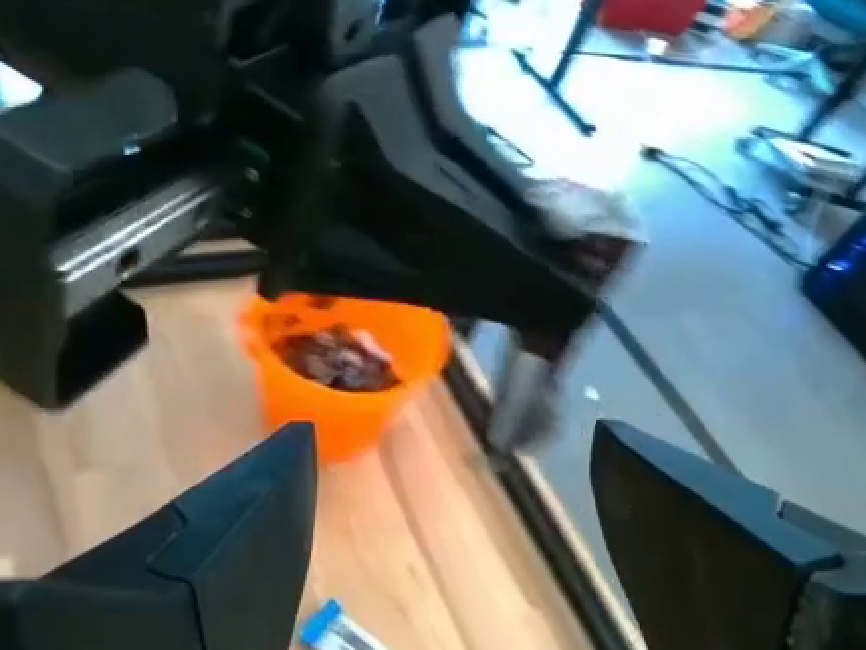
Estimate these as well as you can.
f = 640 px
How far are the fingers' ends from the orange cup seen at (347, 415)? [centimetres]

34.7

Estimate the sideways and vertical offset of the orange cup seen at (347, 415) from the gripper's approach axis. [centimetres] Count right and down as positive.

[-5.0, 15.4]

